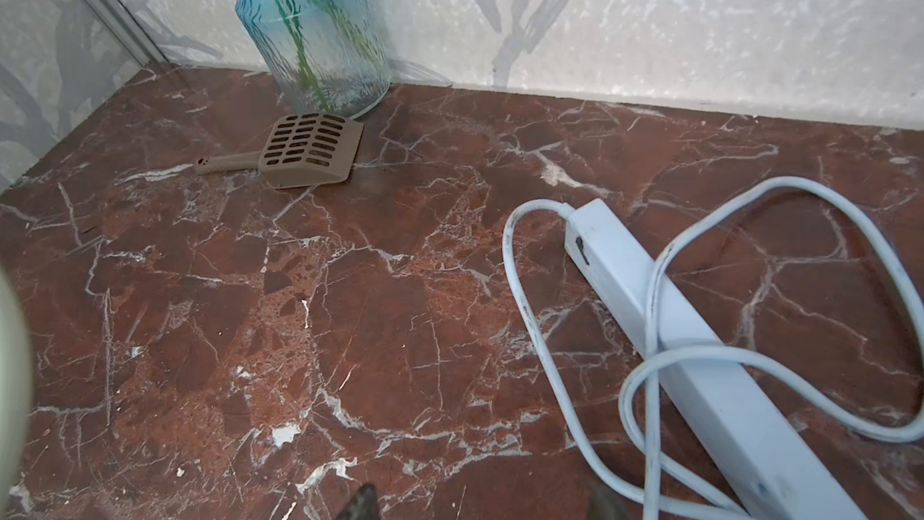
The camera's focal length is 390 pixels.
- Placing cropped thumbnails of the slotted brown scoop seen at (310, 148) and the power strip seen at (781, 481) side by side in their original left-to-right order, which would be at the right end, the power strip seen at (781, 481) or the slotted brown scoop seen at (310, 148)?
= the power strip
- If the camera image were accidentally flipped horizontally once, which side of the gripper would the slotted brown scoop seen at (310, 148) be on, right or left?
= right
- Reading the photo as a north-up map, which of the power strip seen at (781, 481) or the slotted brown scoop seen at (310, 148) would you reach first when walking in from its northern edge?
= the slotted brown scoop
